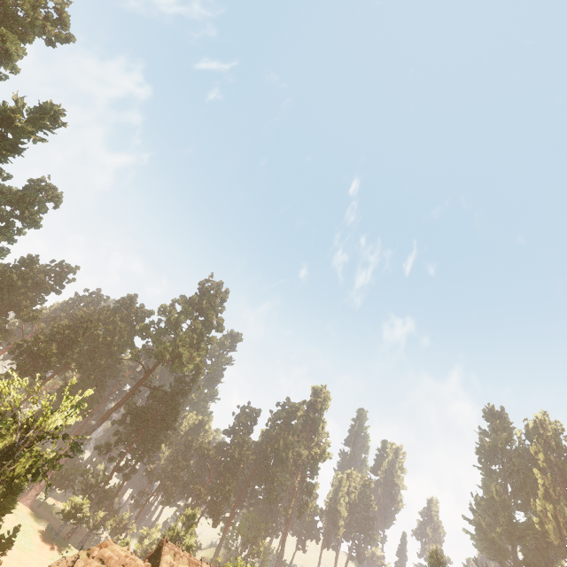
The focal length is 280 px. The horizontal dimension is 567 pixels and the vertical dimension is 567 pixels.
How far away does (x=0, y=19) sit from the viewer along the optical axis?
1310 inches

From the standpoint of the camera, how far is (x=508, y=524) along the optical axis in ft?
213

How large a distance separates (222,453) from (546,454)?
7908cm

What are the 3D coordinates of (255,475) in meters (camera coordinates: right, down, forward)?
(-6.76, 46.47, 68.69)

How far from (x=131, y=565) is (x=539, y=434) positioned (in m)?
99.0

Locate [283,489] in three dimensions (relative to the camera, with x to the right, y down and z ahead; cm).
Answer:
(-11, 5272, 7256)

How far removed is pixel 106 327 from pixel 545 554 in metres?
108

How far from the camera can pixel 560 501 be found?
6241 centimetres

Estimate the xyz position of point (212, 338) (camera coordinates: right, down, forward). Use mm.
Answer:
(-17012, 13208, 67625)

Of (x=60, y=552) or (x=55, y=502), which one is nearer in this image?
(x=60, y=552)

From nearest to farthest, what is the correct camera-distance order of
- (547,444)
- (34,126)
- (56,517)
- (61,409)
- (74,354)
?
(61,409), (34,126), (74,354), (56,517), (547,444)

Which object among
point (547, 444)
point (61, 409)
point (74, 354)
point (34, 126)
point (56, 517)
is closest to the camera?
point (61, 409)

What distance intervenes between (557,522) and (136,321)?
101 meters

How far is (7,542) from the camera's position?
25.4m

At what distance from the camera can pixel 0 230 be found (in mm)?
39906

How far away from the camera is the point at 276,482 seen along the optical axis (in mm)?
65312

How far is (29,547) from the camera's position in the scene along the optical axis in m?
35.8

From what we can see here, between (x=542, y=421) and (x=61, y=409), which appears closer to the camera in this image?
(x=61, y=409)

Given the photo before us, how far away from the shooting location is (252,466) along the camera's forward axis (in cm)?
7719

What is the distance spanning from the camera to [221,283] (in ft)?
246

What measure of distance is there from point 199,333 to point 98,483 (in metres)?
32.3

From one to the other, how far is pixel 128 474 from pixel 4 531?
846 inches
